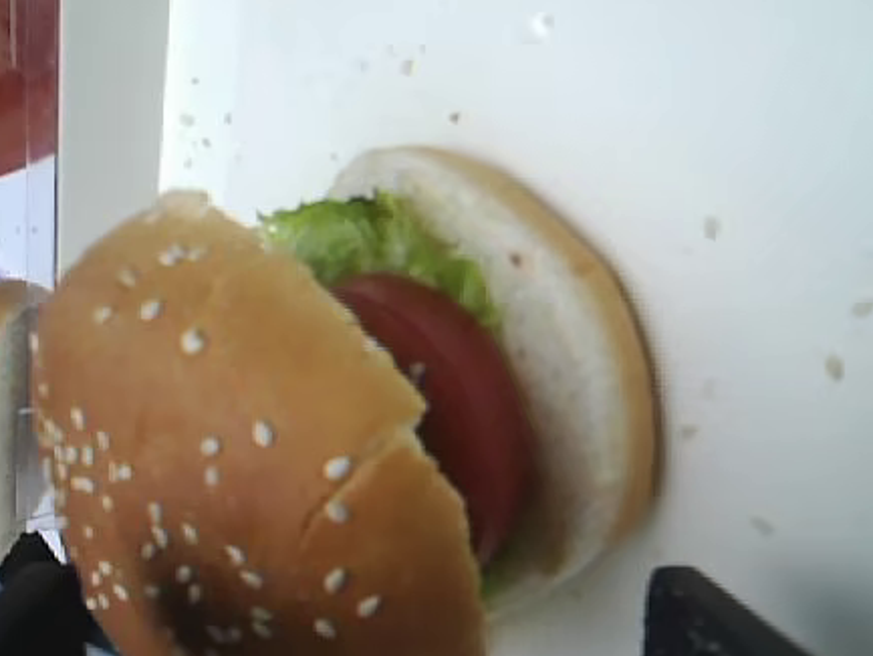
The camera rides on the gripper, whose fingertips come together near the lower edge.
What's the sideways correction so the jaws line up with the bun near (269, 550)? I need it in inches.
0.4 in left
In this camera frame, is the bun near (269, 550) above or below where the gripper is pointing, i.e. should it move up or down?
up
